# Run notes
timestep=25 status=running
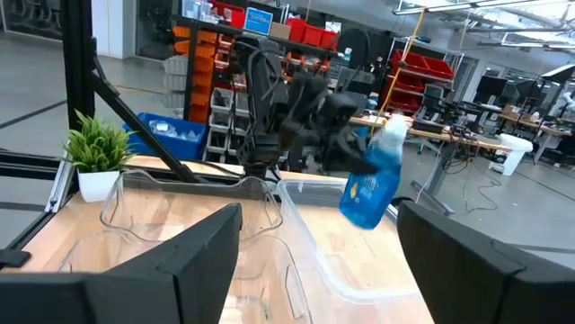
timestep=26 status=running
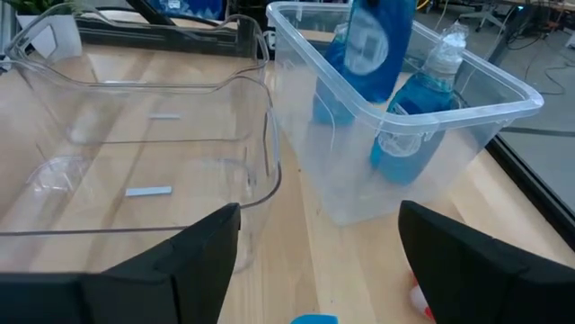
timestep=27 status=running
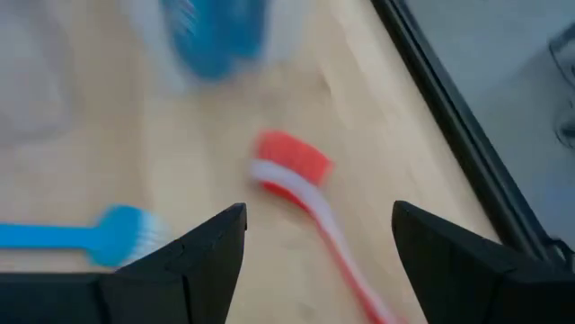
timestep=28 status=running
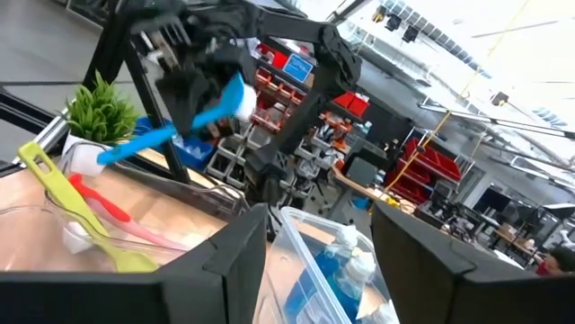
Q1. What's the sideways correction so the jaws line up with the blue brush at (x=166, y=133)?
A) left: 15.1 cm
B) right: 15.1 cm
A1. A) left: 15.1 cm

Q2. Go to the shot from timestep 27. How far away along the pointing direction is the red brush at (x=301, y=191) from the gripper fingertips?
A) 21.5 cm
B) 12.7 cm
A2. B) 12.7 cm

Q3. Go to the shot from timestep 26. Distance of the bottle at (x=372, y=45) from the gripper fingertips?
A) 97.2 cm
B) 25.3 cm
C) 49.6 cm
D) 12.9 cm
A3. B) 25.3 cm

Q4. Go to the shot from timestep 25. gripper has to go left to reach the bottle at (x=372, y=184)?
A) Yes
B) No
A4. B) No

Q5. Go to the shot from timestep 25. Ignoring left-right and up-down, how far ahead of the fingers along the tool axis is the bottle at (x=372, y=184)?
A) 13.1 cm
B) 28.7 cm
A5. B) 28.7 cm

